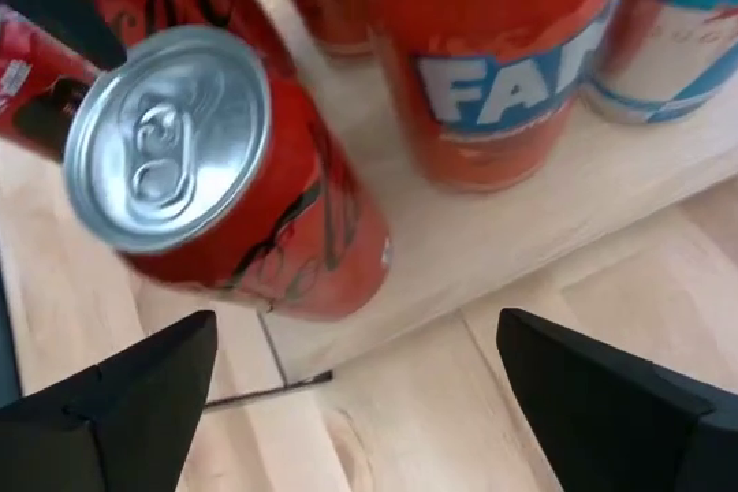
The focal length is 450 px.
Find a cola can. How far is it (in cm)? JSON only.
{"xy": [216, 190], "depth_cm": 8.9}
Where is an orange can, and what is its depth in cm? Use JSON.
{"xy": [483, 59], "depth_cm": 10.2}
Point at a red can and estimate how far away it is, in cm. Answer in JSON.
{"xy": [30, 75], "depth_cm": 21.7}
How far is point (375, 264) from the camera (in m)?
0.180
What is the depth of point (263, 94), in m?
0.091
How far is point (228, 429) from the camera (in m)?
0.252
